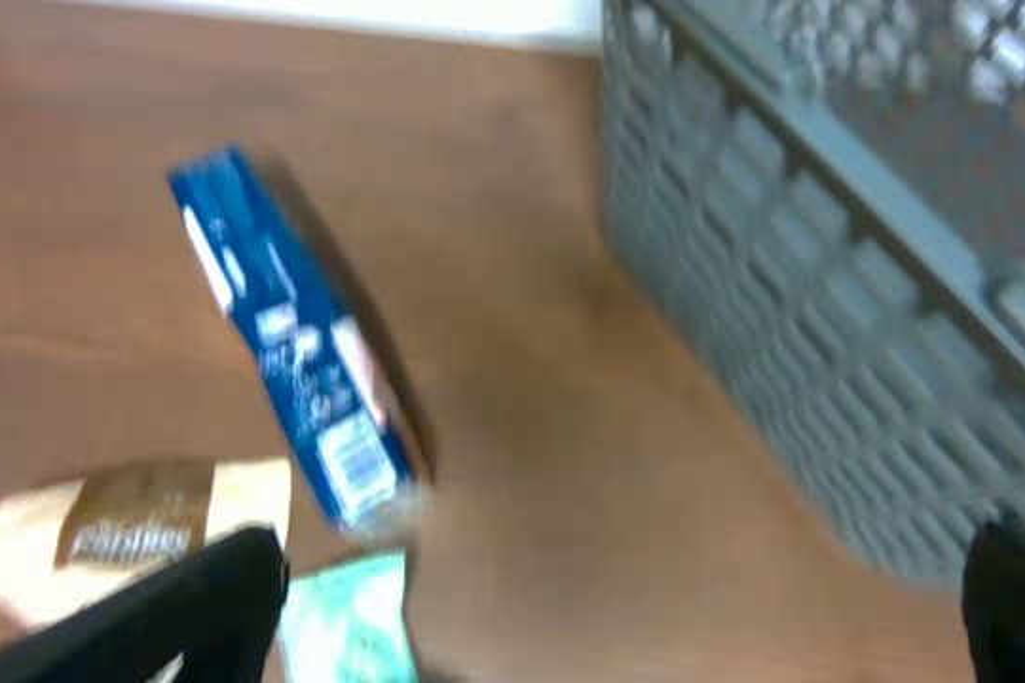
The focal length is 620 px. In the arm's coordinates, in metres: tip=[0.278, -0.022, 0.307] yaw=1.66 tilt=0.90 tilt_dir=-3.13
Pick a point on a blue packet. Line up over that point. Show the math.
Blue packet: at (331, 391)
Spot straight below the gripper: (518, 614)
Gap right in the picture ≈ -0.116 m
Gap up in the picture ≈ 0.115 m
Picture right, in the arm's axes = (cos(yaw), sin(yaw)) = (cos(1.66), sin(1.66)) = (-0.089, 0.996)
Picture up, in the arm's axes = (-sin(yaw), cos(yaw)) = (-0.996, -0.089)
Move = gap right × picture right + gap up × picture up = -0.116 × (-0.089, 0.996) + 0.115 × (-0.996, -0.089) = (-0.104, -0.126) m
Target = tip + move = (0.278, -0.022) + (-0.104, -0.126) = (0.174, -0.148) m
Distance to move = √((-0.104)² + (-0.126)²) = 0.163 m
Lined up before moving (within 0.02 m)? 0.163 ≥ 0.02, so no
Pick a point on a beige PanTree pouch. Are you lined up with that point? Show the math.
Beige PanTree pouch: at (76, 534)
Spot straight below the gripper: (518, 614)
Gap right in the picture ≈ -0.246 m
Gap up in the picture ≈ 0.034 m
Picture right, in the arm's axes = (cos(yaw), sin(yaw)) = (cos(1.66), sin(1.66)) = (-0.089, 0.996)
Picture up, in the arm's axes = (-sin(yaw), cos(yaw)) = (-0.996, -0.089)
Move = gap right × picture right + gap up × picture up = -0.246 × (-0.089, 0.996) + 0.034 × (-0.996, -0.089) = (-0.012, -0.248) m
Target = tip + move = (0.278, -0.022) + (-0.012, -0.248) = (0.266, -0.270) m
Distance to move = √((-0.012)² + (-0.248)²) = 0.248 m
Lined up (within 0.02 m)? 0.248 ≥ 0.02, so no
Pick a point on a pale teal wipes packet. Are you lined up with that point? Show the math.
Pale teal wipes packet: at (342, 636)
Spot straight below the gripper: (518, 614)
Gap right in the picture ≈ -0.097 m
Gap up in the picture ≈ -0.014 m
Picture right, in the arm's axes = (cos(yaw), sin(yaw)) = (cos(1.66), sin(1.66)) = (-0.089, 0.996)
Picture up, in the arm's axes = (-sin(yaw), cos(yaw)) = (-0.996, -0.089)
Move = gap right × picture right + gap up × picture up = -0.097 × (-0.089, 0.996) + (-0.014) × (-0.996, -0.089) = (0.023, -0.095) m
Target = tip + move = (0.278, -0.022) + (0.023, -0.095) = (0.301, -0.117) m
Distance to move = √(0.023² + (-0.095)²) = 0.098 m
Lined up (within 0.02 m)? 0.098 ≥ 0.02, so no
